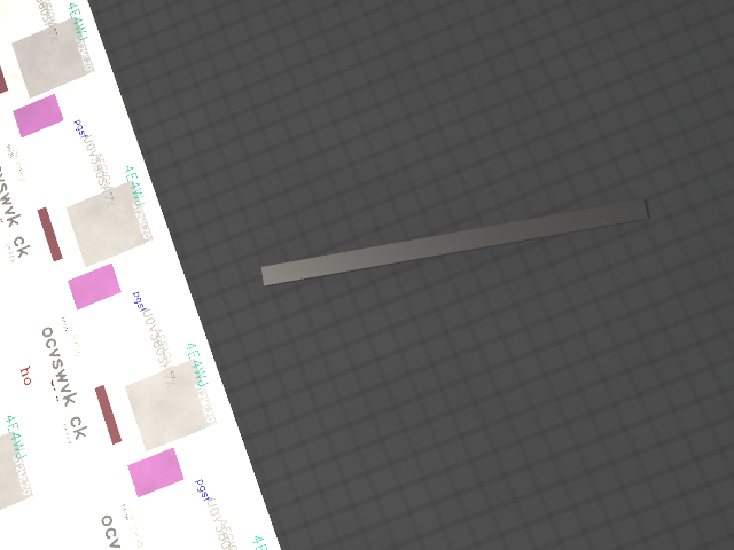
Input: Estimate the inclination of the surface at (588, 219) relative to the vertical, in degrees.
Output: approx. 90 deg
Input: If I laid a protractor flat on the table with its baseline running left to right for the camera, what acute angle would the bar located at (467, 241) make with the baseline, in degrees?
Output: approx. 9 deg
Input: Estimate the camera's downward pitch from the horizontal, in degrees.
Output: approx. 81 deg
